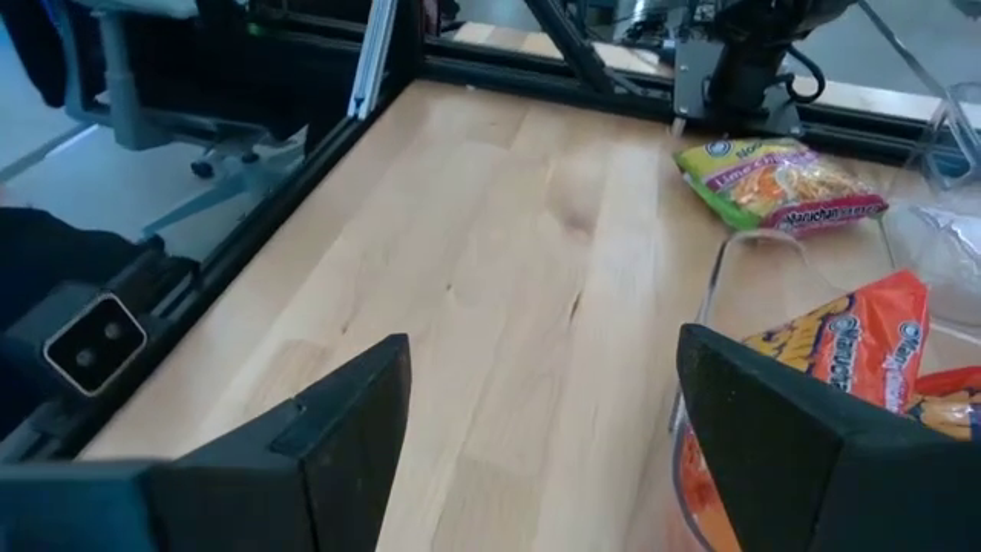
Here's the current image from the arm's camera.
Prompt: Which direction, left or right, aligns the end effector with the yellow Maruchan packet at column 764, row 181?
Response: right

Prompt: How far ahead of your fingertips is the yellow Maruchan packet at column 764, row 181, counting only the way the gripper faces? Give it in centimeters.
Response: 29.1

